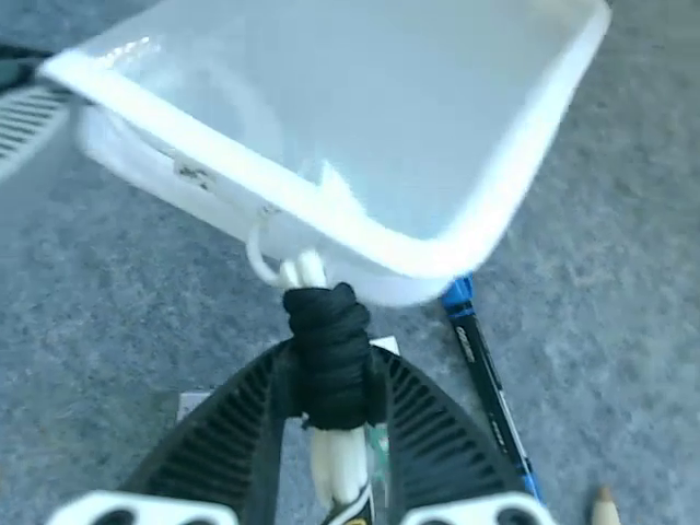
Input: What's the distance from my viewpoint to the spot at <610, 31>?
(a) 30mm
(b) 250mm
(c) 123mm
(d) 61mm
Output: b
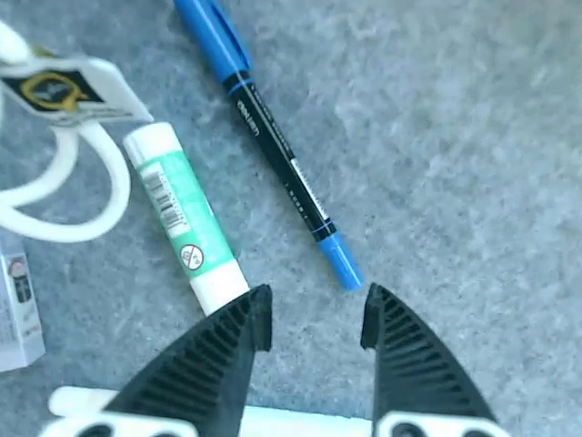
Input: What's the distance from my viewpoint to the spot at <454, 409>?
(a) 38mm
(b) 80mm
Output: b
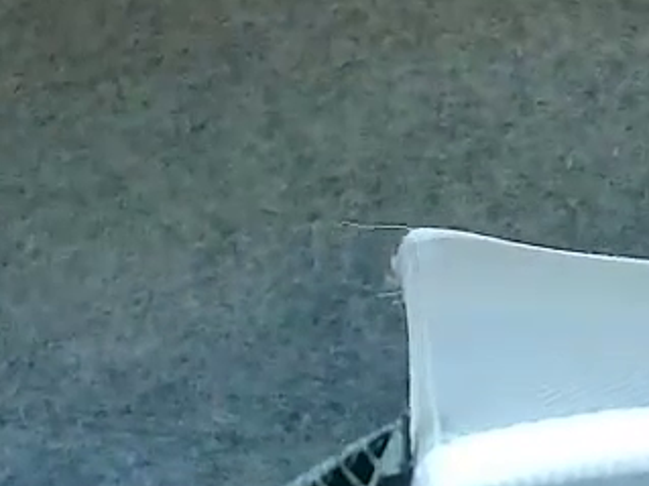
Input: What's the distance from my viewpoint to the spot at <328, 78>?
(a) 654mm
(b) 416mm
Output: b
